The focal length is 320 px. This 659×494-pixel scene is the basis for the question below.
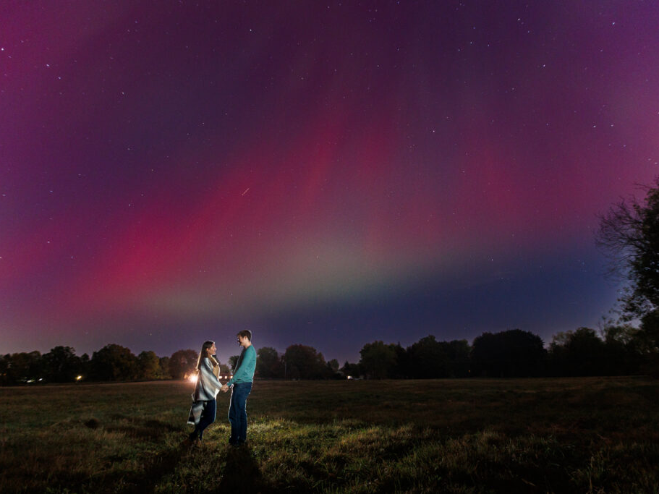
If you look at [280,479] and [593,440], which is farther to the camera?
[593,440]

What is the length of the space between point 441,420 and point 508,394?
1503 cm

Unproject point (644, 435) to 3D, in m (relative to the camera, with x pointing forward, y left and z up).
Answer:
(7.63, -7.67, -4.60)

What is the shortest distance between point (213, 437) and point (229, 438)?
1.04 m

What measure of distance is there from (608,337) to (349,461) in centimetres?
9779

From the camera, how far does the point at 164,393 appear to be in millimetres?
30243

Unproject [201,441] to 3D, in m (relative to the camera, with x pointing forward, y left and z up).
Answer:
(8.03, 3.26, -4.95)

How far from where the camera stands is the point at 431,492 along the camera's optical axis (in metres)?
4.38

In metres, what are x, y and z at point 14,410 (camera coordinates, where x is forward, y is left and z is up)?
(16.48, 16.38, -8.51)

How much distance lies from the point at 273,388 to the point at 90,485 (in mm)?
35999

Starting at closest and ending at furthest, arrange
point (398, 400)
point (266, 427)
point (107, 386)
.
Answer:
point (266, 427)
point (398, 400)
point (107, 386)

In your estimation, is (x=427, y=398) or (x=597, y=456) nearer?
(x=597, y=456)

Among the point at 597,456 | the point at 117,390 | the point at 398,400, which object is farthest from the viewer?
the point at 117,390

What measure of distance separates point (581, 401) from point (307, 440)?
1603cm

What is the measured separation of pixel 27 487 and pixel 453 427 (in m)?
10.0

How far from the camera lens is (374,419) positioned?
36.7 feet

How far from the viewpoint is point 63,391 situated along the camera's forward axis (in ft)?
117

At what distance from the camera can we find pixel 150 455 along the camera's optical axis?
6900 mm

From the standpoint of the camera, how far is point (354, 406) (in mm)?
16411

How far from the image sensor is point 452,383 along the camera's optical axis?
42.3m

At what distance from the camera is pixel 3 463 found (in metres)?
5.95

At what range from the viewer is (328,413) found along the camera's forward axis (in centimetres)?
1329
